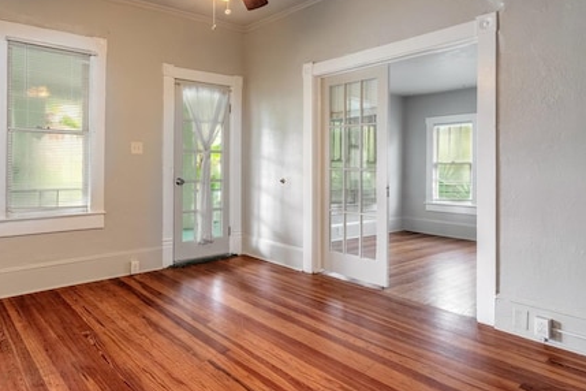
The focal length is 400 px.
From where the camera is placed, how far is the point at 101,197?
377cm

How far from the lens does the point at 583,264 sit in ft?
8.86

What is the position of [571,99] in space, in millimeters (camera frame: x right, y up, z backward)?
(1712, 613, -2655)

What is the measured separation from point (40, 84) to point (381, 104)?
124 inches

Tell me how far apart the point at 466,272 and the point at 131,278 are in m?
3.57

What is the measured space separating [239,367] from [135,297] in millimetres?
1471

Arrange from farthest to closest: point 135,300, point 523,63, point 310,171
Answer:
point 310,171 → point 135,300 → point 523,63

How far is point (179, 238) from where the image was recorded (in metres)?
4.42

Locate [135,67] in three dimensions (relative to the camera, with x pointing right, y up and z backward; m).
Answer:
(-1.65, 1.34, -3.94)

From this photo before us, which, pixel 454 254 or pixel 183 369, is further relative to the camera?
pixel 454 254

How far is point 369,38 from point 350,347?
259cm

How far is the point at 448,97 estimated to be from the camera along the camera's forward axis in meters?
7.17

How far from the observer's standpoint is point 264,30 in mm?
4605

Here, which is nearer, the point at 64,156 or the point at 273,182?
the point at 64,156

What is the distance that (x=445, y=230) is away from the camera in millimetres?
7230

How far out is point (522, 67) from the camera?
111 inches

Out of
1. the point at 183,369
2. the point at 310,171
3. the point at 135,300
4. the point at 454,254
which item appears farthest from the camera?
the point at 454,254

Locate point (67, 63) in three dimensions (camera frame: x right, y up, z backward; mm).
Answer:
(-2153, 1257, -3502)

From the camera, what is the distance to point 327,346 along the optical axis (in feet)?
8.73

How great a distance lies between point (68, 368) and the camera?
222 cm

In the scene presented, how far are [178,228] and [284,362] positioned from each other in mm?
2409

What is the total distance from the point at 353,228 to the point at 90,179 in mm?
2623
